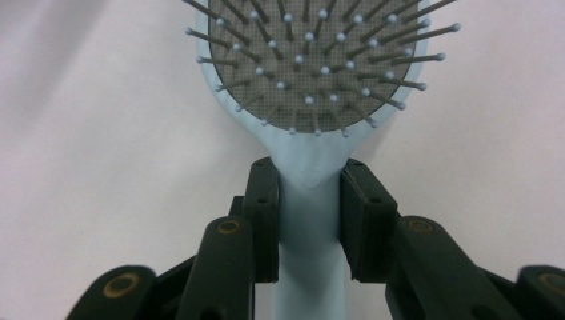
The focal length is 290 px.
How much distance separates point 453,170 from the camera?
12.9 centimetres

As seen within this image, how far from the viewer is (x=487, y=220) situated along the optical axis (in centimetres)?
13.1

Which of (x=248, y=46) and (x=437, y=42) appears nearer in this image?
(x=248, y=46)

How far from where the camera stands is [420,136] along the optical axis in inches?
5.07

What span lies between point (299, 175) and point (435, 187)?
0.251 ft

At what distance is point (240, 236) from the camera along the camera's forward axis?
67mm

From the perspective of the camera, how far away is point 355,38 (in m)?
0.079

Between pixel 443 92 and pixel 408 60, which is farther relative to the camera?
pixel 443 92

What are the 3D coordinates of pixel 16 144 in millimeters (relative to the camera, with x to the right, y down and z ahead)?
(-120, -7, 129)

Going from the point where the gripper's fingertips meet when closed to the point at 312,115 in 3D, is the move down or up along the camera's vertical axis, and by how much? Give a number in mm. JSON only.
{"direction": "up", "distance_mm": 20}

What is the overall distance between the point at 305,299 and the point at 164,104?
10.0cm

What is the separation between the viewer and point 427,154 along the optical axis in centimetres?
12.9

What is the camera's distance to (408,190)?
13.0 cm

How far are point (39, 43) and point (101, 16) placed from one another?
0.100 feet

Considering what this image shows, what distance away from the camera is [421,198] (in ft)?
0.428

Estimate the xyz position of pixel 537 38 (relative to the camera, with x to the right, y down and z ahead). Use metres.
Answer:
(0.115, -0.055, 0.129)

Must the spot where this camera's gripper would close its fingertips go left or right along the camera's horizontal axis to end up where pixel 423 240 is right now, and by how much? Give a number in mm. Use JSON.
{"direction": "right", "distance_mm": 22}

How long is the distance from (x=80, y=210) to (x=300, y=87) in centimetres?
11.6

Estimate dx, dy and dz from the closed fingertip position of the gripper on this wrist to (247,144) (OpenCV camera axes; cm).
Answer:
(-2.6, -1.5, 1.7)

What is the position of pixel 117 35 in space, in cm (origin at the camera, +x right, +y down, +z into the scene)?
(-7.5, -5.7, 13.0)

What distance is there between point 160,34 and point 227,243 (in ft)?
0.357

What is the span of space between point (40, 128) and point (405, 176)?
0.544ft

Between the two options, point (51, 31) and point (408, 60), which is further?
point (51, 31)

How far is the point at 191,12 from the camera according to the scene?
127 millimetres

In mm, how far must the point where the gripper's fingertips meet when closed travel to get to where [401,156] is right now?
47
